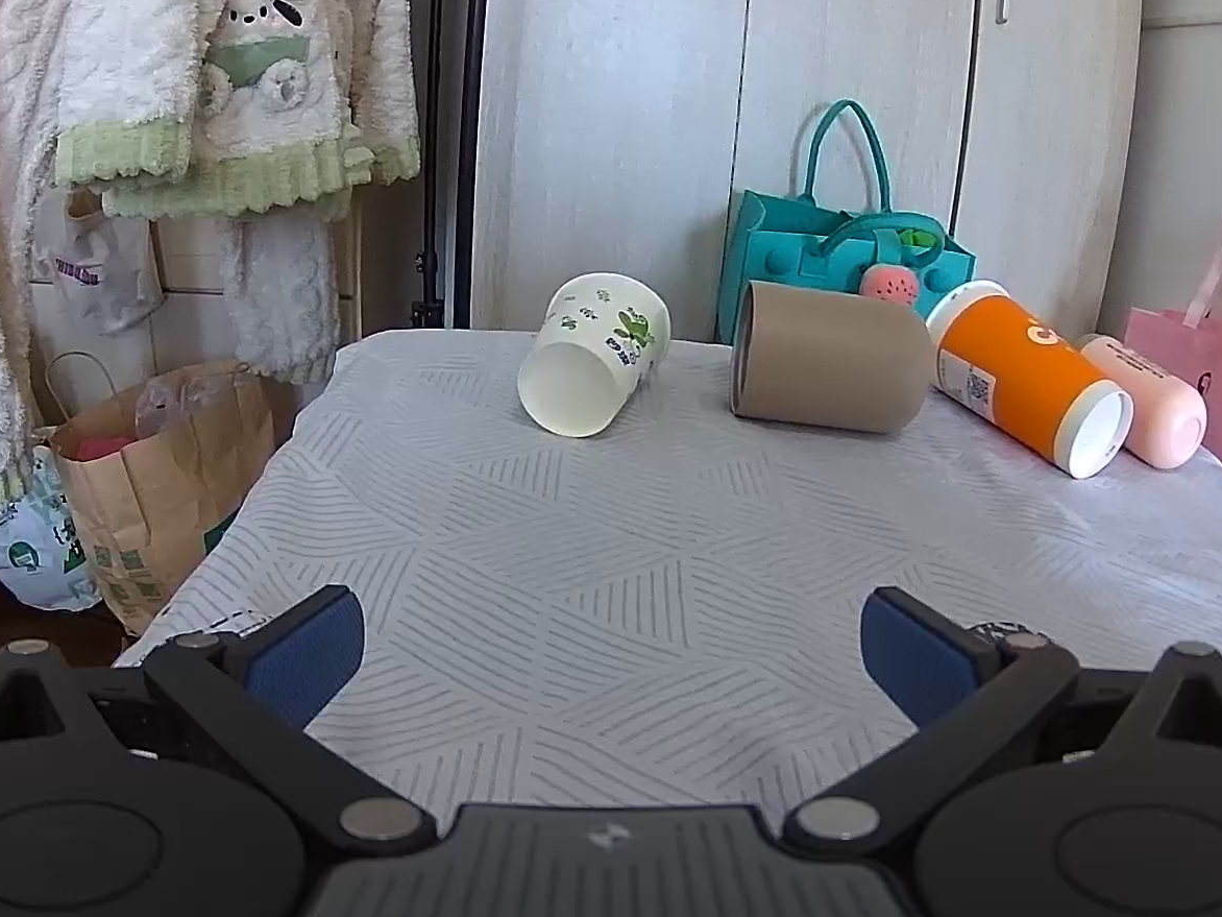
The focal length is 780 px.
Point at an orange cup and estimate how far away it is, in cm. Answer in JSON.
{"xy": [1026, 379], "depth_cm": 40.7}
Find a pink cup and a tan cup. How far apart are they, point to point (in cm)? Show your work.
Pink cup: at (1147, 399), depth: about 40.6 cm
Tan cup: at (828, 370), depth: about 39.2 cm
Gap in the image plane: about 23.1 cm
Depth gap = 40.6 - 39.2 = 1.4 cm
Straight-line distance = sqrt(gap in the image plane^2 + depth gap^2) = sqrt(23.1^2 + 1.4^2) = 23.1 cm
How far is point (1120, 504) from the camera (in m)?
0.36
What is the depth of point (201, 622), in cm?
22.1
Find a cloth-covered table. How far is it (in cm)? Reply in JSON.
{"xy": [594, 582], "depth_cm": 27.5}
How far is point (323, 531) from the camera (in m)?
0.28
